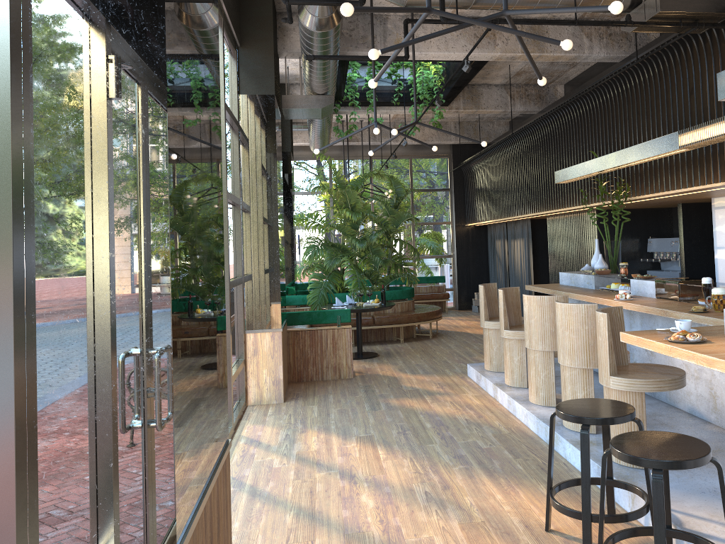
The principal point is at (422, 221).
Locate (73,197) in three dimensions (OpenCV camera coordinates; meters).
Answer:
(-0.97, -0.07, 1.75)

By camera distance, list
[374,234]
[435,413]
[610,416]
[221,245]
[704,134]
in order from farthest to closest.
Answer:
1. [374,234]
2. [435,413]
3. [704,134]
4. [610,416]
5. [221,245]

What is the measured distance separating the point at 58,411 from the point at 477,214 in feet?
41.5

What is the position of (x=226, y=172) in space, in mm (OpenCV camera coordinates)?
(-1756, -440, 5622)

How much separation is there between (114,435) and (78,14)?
3.88 feet

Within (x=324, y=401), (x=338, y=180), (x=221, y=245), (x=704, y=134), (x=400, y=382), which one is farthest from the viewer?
(x=338, y=180)

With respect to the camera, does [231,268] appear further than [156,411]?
Yes

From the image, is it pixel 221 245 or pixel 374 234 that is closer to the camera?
pixel 221 245

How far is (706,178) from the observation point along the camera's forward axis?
19.0ft

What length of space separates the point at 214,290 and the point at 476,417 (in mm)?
3840

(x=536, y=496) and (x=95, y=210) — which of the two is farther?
(x=536, y=496)

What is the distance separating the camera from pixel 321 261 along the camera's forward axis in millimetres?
11102

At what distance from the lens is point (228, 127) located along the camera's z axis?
6.27m

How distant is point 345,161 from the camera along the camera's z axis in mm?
15071

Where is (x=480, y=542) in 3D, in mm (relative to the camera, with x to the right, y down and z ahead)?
(313, 1717, 3370)

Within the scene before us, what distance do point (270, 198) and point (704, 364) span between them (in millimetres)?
4868

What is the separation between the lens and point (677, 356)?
3.10 m

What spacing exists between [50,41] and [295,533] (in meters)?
2.92

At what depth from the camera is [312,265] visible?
11.7 metres

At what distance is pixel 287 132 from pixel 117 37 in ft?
29.7

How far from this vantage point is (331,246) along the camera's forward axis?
445 inches

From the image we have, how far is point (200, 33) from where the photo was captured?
7.79ft

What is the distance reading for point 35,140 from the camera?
1.74m
